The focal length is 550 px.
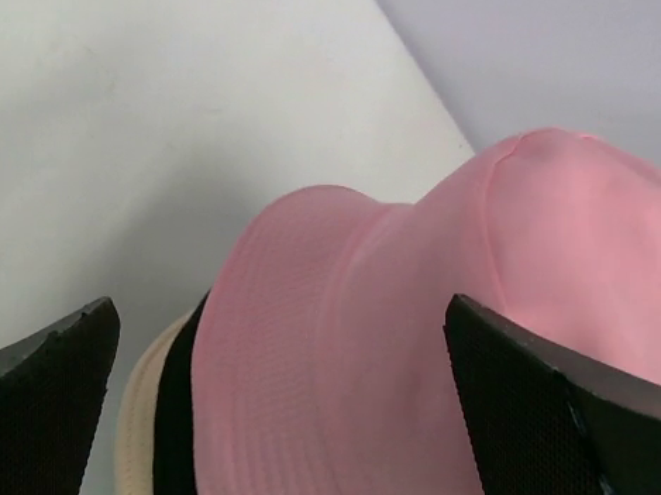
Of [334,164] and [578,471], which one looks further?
[334,164]

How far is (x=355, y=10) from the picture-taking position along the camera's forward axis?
0.606 m

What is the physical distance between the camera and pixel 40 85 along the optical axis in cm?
31.2

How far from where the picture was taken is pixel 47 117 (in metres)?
0.311

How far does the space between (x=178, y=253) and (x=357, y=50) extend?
1.114 feet

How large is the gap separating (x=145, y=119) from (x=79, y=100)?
4.6 centimetres

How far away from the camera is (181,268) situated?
1.171 ft

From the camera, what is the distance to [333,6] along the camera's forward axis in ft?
1.881

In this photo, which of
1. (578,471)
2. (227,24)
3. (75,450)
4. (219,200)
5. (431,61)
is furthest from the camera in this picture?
(431,61)

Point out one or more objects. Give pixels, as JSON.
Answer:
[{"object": "tan brim", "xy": [134, 464]}, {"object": "black brim", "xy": [172, 464]}, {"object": "pink hat", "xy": [395, 350]}]

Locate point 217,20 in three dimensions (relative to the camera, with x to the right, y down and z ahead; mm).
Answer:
(-93, -184, 437)

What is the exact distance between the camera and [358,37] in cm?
59.8

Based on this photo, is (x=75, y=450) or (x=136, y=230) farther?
(x=136, y=230)

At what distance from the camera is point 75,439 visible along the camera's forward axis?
0.377ft

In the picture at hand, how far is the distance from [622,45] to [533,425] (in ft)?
2.028

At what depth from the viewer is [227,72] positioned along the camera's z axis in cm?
43.3

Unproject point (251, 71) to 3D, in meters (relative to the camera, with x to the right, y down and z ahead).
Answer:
(-0.068, -0.148, 0.455)

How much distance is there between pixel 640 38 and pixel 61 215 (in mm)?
587
